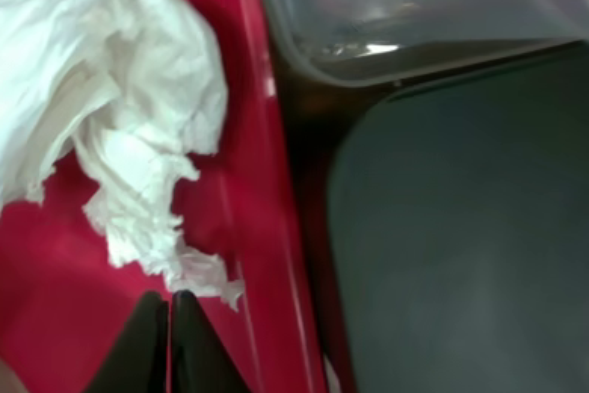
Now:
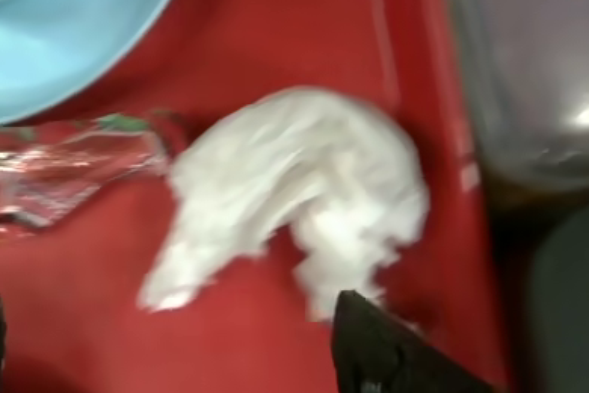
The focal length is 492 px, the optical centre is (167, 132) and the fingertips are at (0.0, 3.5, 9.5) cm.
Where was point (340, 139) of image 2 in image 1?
[131, 20]
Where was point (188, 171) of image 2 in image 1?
out of view
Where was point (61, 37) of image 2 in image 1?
out of view
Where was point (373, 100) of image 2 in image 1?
out of view
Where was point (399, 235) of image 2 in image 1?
[201, 146]
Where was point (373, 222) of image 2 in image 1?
[173, 134]
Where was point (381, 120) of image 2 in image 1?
out of view
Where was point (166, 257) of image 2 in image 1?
out of view
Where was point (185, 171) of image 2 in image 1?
out of view
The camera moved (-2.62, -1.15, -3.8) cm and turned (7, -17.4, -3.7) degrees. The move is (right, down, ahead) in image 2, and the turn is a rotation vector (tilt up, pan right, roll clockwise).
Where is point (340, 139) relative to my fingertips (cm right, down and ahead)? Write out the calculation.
Match in image 1: (131, 20)
Lens distortion: small
Without the rotation = (131, 20) rotated by (-7, 17.4, 3.7) degrees = (287, 83)
Disparity in y = 83 - 139 = -56 px
Pixels from centre = 83 - 132 = -49 px
Depth = (focal length * move down - pixels from centre * move ahead) / disparity = (492 * (-1.15) - (-49) * (-3.8)) / (-56) = (-565.8 - 186.2) / (-56) = -752 / (-56) = 13.4 cm
Right of the camera = (x - centre x) * depth / focal length = (340 - 167) * 13.4 / 492 = 4.7 cm
Down from the camera = (y - centre y) * depth / focal length = (139 - 132) * 13.4 / 492 = 0.2 cm
From the fingertips = (right, down, depth) - fingertips = (4.7, 0.2, 13.4) - (0.0, 3.5, 9.5) = (4.7, -3.3, 3.9) cm
Is that point where the fingertips would close? no
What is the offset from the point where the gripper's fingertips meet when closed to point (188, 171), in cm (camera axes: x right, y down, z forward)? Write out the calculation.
Match in image 1: out of view, so can't triangulate
Depth ~ 15.4 cm
Right of the camera = (x - centre x) * depth / focal length = (188 - 167) * 15.4 / 492 = 0.7 cm
Down from the camera = (y - centre y) * depth / focal length = (171 - 132) * 15.4 / 492 = 1.2 cm
From the fingertips = (right, down, depth) - fingertips = (0.7, 1.2, 15.4) - (0.0, 3.5, 9.5) = (0.7, -2.3, 5.9) cm
Is that point where the fingertips would close? no
